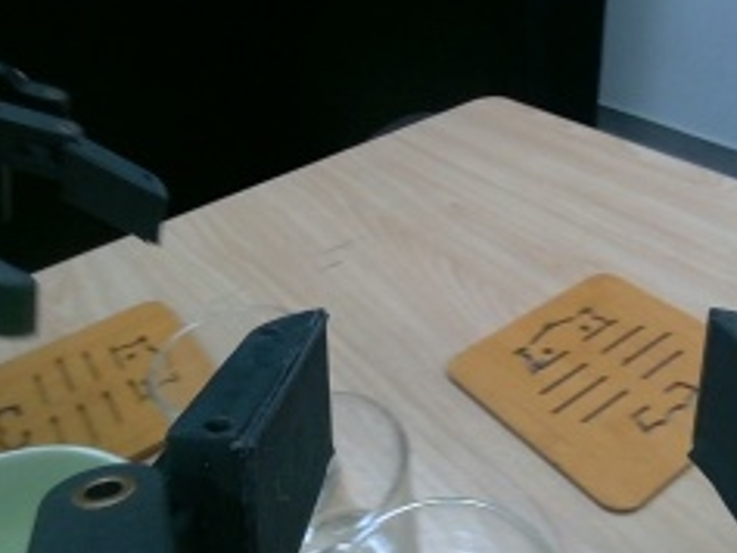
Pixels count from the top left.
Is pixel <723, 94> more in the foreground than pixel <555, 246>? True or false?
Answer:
false
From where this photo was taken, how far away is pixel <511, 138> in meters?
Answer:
0.642 metres
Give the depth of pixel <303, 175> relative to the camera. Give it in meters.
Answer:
0.644 metres
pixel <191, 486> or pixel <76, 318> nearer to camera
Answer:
pixel <191, 486>
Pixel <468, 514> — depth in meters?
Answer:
0.221 metres
